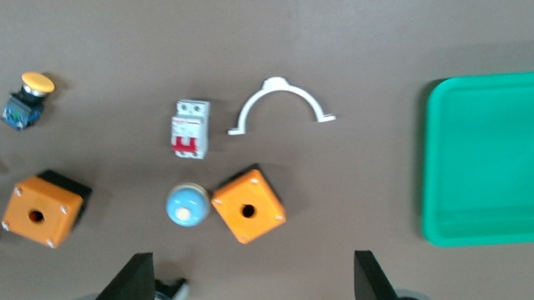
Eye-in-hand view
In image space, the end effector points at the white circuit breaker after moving up.
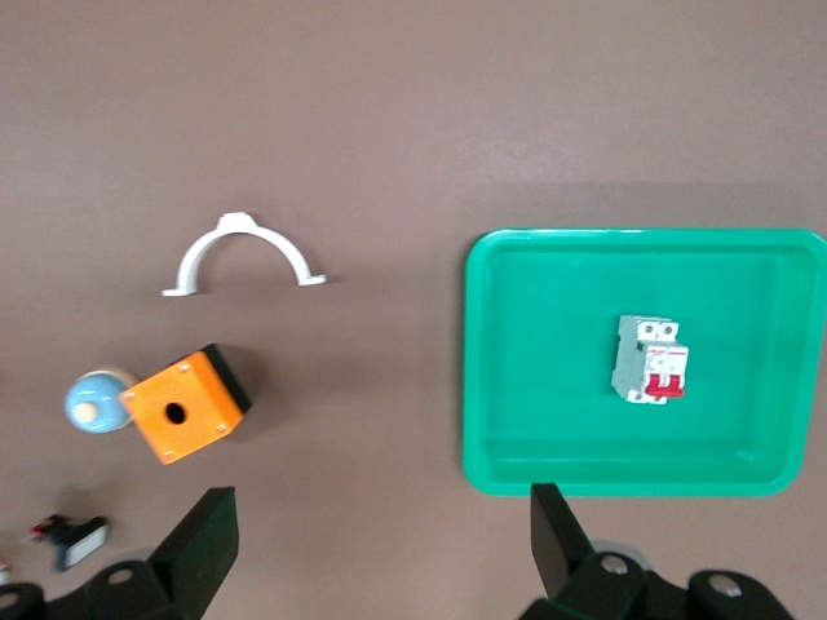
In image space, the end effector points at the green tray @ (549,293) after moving up.
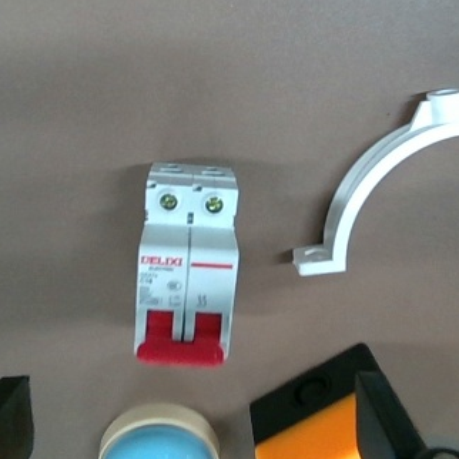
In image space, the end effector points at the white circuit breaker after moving up.
